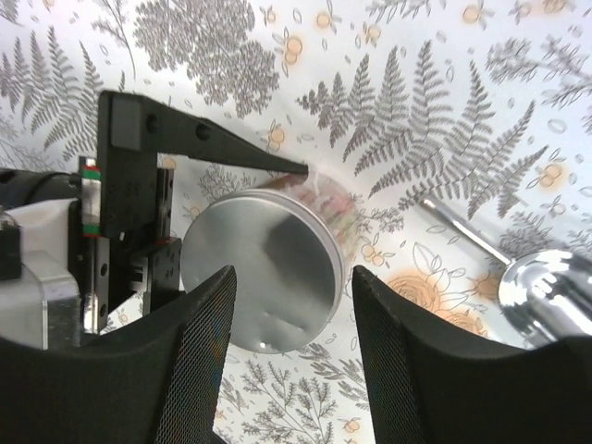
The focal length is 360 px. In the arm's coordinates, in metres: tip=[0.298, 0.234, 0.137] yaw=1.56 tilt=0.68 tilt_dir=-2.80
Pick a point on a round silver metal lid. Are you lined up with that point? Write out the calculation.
Round silver metal lid: at (257, 231)
Going straight down, the gripper lands at: (305, 257)
Error right in the image ≈ -0.023 m
Error up in the image ≈ 0.011 m
Image right, in the arm's axes = (cos(yaw), sin(yaw)) = (cos(1.56), sin(1.56)) = (0.011, 1.000)
Image up, in the arm's axes = (-sin(yaw), cos(yaw)) = (-1.000, 0.011)
Move = error right × image right + error up × image up = -0.023 × (0.011, 1.000) + 0.011 × (-1.000, 0.011) = (-0.011, -0.023) m
Goal = tip + move = (0.298, 0.234) + (-0.011, -0.023) = (0.287, 0.211) m
Length of the move = √((-0.011)² + (-0.023)²) = 0.025 m
Lined up (within 0.02 m)? 0.025 ≥ 0.02, so no
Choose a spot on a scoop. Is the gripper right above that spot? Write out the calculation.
Scoop: at (546, 286)
Going straight down, the gripper lands at: (305, 257)
Error right in the image ≈ 0.133 m
Error up in the image ≈ -0.036 m
Image right, in the arm's axes = (cos(yaw), sin(yaw)) = (cos(1.56), sin(1.56)) = (0.011, 1.000)
Image up, in the arm's axes = (-sin(yaw), cos(yaw)) = (-1.000, 0.011)
Move = error right × image right + error up × image up = 0.133 × (0.011, 1.000) + (-0.036) × (-1.000, 0.011) = (0.037, 0.133) m
Goal = tip + move = (0.298, 0.234) + (0.037, 0.133) = (0.335, 0.367) m
Length of the move = √(0.037² + 0.133²) = 0.138 m
Lined up (within 0.02 m)? 0.138 ≥ 0.02, so no
